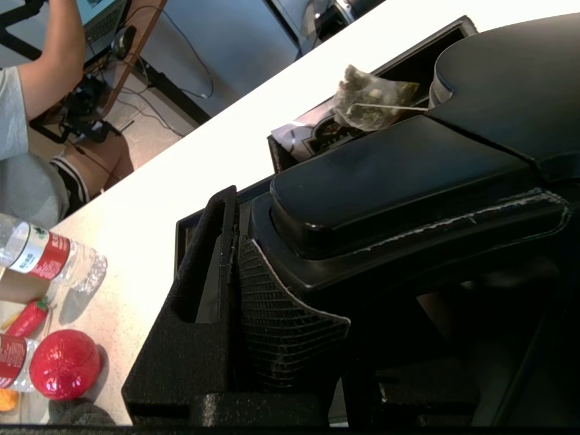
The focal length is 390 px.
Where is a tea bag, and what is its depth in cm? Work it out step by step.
Position in the image: (373, 99)
Endpoints: (337, 92), (405, 111)
Span in pixels = √((405 − 337)² + (111 − 92)²) = 71 px
True span ≈ 4.8 cm
Distance from the camera = focal length × true span ÷ span in pixels = 390 × 4.8 ÷ 71 = 26.4 cm
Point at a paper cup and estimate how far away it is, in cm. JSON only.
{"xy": [5, 286], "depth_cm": 58.0}
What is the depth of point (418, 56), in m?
0.263
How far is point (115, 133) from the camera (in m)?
1.204
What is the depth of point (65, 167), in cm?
122.3
